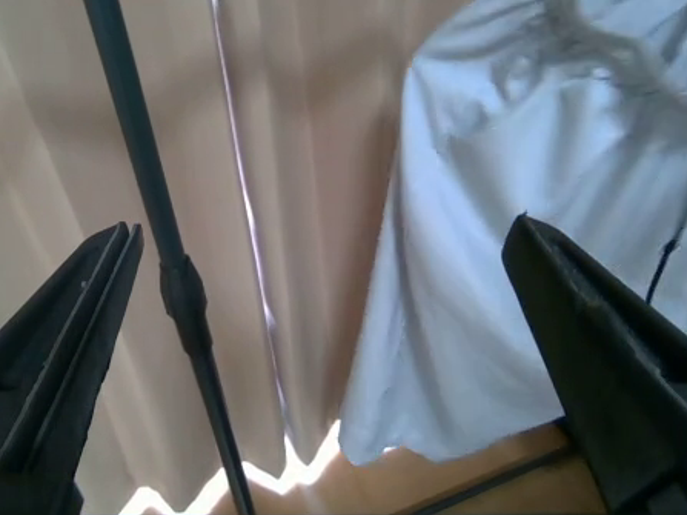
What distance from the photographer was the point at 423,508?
101.8 cm

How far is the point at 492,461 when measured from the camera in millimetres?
1083

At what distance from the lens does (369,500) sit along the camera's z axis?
1.008m

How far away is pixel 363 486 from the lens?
1.026 metres

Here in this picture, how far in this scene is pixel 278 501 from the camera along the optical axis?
3.275ft

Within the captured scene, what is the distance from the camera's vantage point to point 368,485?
1.029 m

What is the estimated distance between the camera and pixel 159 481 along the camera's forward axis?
3.005 ft

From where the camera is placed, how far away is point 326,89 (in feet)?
1.820

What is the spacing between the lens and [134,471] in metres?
0.861
